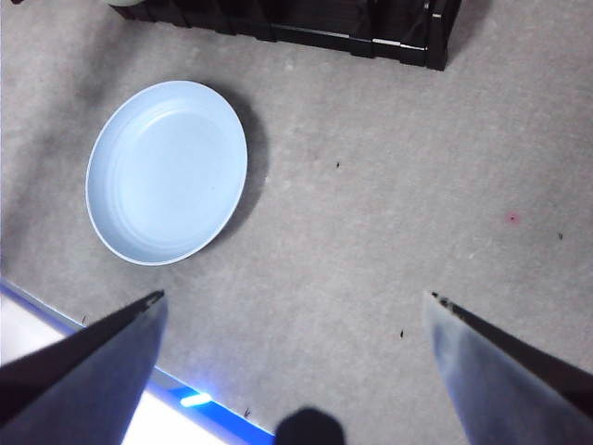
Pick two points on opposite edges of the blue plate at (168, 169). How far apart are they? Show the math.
Real size ≈ 20.0 cm
Edges: (123, 258), (208, 88)
Apparent size = √((208 - 123)² + (258 - 88)²) = 190 px
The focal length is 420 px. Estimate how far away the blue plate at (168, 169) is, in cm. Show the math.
Distance = focal length × real size / apparent size = 420 × 20.0 / 190 = 44.2 cm
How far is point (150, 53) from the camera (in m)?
0.51
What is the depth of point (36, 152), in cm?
54.1
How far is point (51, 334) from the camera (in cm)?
48.3
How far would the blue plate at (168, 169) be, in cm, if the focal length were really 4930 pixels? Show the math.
Distance = focal length × real size / apparent size = 4930 × 20.0 / 190 = 518.9 cm
